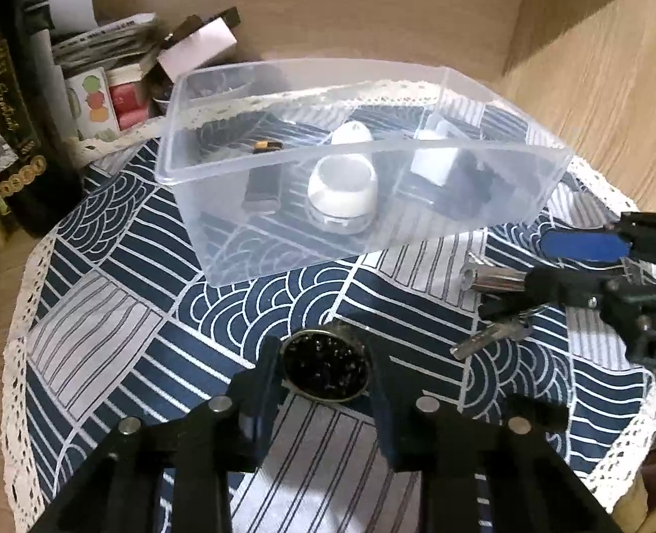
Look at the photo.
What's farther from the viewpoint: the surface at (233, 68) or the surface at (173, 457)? The surface at (233, 68)
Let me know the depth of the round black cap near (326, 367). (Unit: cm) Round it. Roughly 11 centimetres
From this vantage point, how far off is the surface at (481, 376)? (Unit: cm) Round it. Roughly 13 centimetres
